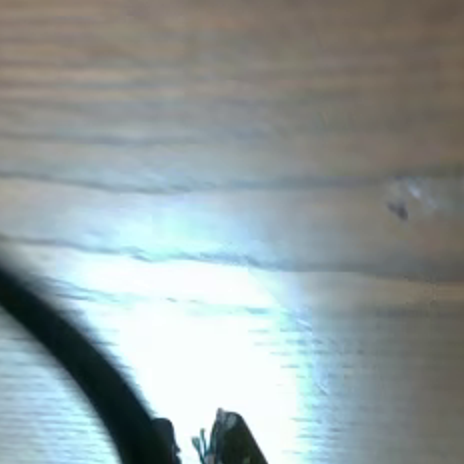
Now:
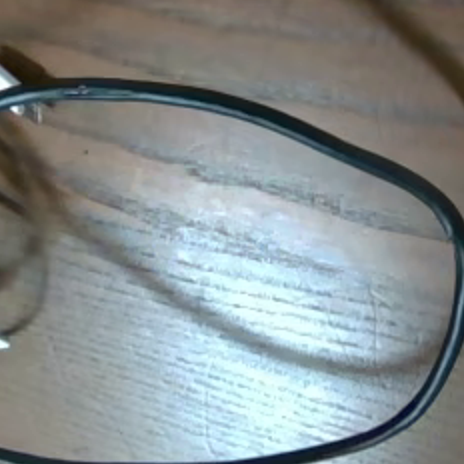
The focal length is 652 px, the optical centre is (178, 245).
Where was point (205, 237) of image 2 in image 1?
[153, 307]
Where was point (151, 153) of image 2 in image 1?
[99, 248]
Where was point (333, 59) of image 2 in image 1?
[229, 152]
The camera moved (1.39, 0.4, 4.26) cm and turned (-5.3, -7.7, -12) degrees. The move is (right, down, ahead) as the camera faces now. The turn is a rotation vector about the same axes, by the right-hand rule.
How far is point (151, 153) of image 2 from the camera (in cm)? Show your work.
Match in image 1: (99, 248)
Lens distortion: small
With the camera's turn undone = (99, 248) rotated by (5.3, 7.7, 12) degrees = (194, 181)
Disparity in x = 194 - 151 = 43 px
Pixels from centre = 194 - 178 = 16 px
Depth = (focal length × move right - pixels from centre × move ahead) / disparity = (652 × 1.39 - 16 × 4.26) / 43 = (906.28 - 68.16) / 43 = 838.12 / 43 = 19.5 cm
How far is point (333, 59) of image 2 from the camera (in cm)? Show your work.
Match in image 1: (229, 152)
Lens distortion: small
With the camera's turn undone = (229, 152) rotated by (5.3, 7.7, 12) degrees = (345, 110)
Disparity in y = 110 - 59 = 51 px
Pixels from centre = 110 - 245 = -135 px
Depth = (focal length × move down - pixels from centre × move ahead) / disparity = (652 × 0.4 - (-135) × 4.26) / 51 = (260.8 - (-575.1)) / 51 = 835.9 / 51 = 16.4 cm
